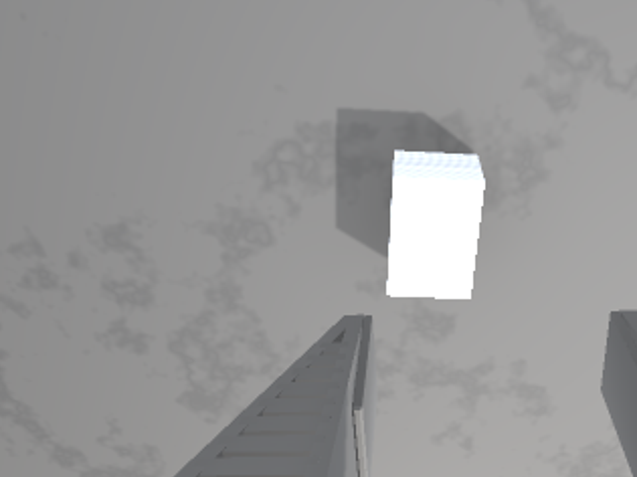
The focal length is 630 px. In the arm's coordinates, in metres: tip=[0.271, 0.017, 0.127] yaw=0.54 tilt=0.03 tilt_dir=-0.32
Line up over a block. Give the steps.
Block: at (433, 225)
Where the gripper would land: (448, 129)
Gap right in the image ≈ -0.006 m
Gap up in the image ≈ -0.022 m
Image right, in the arm's axes = (cos(yaw), sin(yaw)) = (cos(0.54), sin(0.54)) = (0.858, 0.514)
Image up, in the arm's axes = (-sin(yaw), cos(yaw)) = (-0.514, 0.858)
Move = gap right × image right + gap up × image up = -0.006 × (0.858, 0.514) + (-0.022) × (-0.514, 0.858) = (0.006, -0.022) m
Target = tip + move = (0.271, 0.017) + (0.006, -0.022) = (0.277, -0.005) m
Length of the move = √(0.006² + (-0.022)²) = 0.023 m
Lined up already (within 0.02 m)? 0.023 ≥ 0.02, so no
